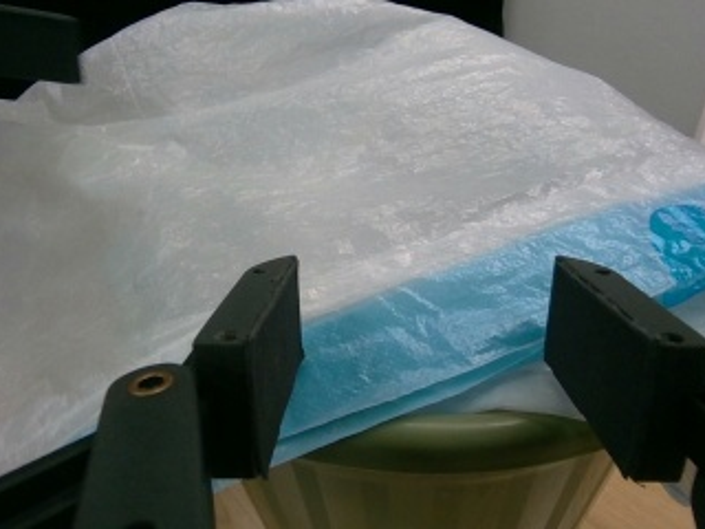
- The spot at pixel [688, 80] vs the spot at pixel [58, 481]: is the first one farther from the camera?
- yes
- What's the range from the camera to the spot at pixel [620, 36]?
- about 1.516 m
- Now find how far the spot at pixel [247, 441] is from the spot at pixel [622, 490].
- about 0.294 m
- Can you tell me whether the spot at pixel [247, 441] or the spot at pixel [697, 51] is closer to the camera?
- the spot at pixel [247, 441]
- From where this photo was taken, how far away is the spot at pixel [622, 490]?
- about 0.280 m
